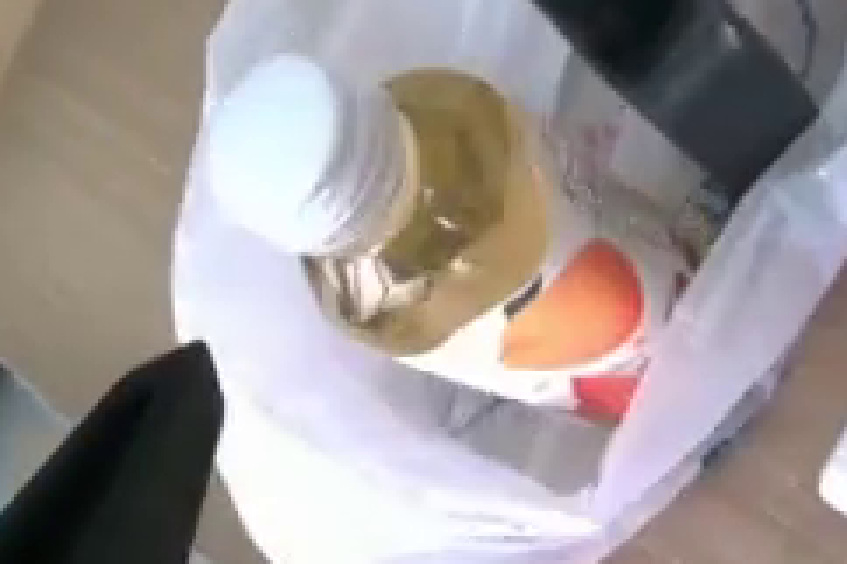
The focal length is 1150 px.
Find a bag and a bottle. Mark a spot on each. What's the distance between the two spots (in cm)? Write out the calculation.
Bag: at (428, 499), depth ≈ 33.2 cm
Bottle: at (491, 271), depth ≈ 27.9 cm
Difference across the image ≈ 6.2 cm
Depth difference = 33.2 − 27.9 = 5.3 cm
Total distance = √(difference across the image² + depth difference²) = √(6.2² + 5.3²) = 8.2 cm
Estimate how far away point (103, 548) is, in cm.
9.4
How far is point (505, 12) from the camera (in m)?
0.41
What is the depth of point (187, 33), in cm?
54.5
